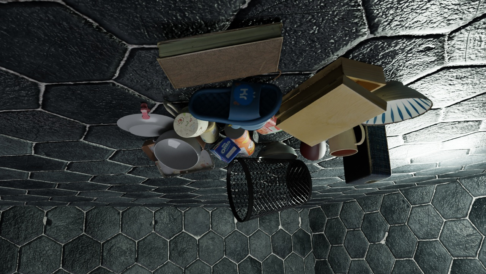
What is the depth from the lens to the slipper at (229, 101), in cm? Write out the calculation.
Opposite edges: (189, 99), (280, 106)
Real size across the line of sight ≈ 20.0 cm
Apparent size = sqrt((280 - 189)^2 + (106 - 99)^2) = 91 px
Focal length ≈ 350 px
Depth = focal length * real size / apparent size = 350 * 20.0 / 91 = 76.9 cm
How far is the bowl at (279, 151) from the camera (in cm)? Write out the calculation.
Opposite edges: (257, 154), (297, 155)
Real size across the line of sight ≈ 14.5 cm
Apparent size = sqrt((297 - 257)^2 + (155 - 154)^2) = 40 px
Depth = focal length * real size / apparent size = 350 * 14.5 / 40 = 126.9 cm
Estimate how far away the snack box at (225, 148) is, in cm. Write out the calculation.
Opposite edges: (217, 158), (233, 142)
Real size across the line of sight ≈ 7.0 cm
Apparent size = sqrt((233 - 217)^2 + (158 - 142)^2) = 23 px
Depth = focal length * real size / apparent size = 350 * 7.0 / 23 = 106.5 cm
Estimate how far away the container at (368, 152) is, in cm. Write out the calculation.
Opposite edges: (366, 125), (366, 183)
Real size across the line of sight ≈ 17.8 cm
Apparent size = 183 - 125 = 58 px
Depth = focal length * real size / apparent size = 350 * 17.8 / 58 = 107.4 cm
